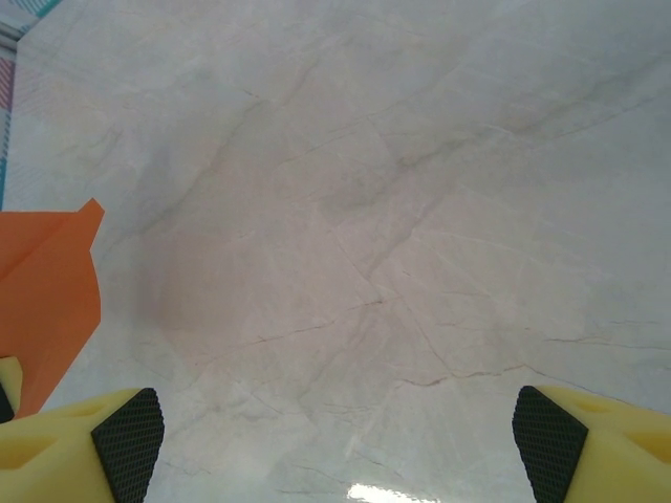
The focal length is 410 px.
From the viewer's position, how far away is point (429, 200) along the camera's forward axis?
233 millimetres

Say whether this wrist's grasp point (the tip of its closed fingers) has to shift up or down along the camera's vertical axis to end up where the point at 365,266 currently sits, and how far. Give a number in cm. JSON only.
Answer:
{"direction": "up", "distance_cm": 2.7}

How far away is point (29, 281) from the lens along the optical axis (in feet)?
0.957

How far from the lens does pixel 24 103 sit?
60.2 centimetres

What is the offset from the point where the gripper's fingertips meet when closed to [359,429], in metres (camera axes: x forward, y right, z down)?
(0.150, 0.015, 0.069)

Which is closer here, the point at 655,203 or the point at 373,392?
the point at 655,203

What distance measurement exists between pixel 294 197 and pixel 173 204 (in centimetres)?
14.0

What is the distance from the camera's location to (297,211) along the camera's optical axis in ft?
0.941

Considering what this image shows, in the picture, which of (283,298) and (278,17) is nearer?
(283,298)

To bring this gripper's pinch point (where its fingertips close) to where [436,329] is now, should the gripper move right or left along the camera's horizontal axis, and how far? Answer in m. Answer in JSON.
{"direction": "right", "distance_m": 0.056}

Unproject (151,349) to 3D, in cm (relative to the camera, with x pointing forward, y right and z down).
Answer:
(36.6, -16.0, 8.6)

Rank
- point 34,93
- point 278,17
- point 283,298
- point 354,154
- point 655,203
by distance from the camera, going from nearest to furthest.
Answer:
1. point 655,203
2. point 354,154
3. point 283,298
4. point 278,17
5. point 34,93

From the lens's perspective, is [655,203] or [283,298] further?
[283,298]

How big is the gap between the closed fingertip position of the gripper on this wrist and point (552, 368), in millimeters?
142

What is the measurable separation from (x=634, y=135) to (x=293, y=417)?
0.799 ft

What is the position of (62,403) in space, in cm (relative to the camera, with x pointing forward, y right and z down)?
(44.7, -29.4, 16.6)

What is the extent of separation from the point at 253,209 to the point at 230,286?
62 mm

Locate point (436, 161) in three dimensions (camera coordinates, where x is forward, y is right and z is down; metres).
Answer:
(0.232, 0.060, -0.052)

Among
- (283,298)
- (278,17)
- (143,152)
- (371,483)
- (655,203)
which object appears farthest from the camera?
(143,152)

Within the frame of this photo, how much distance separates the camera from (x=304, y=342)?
0.892ft

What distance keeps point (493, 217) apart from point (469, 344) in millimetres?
67

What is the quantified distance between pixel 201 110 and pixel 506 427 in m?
0.331

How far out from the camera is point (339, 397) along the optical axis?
0.252 meters

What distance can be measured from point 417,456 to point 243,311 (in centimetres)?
15.5

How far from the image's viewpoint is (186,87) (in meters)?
0.376

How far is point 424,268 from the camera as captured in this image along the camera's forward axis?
0.230 metres

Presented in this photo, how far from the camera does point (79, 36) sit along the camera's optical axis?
521mm
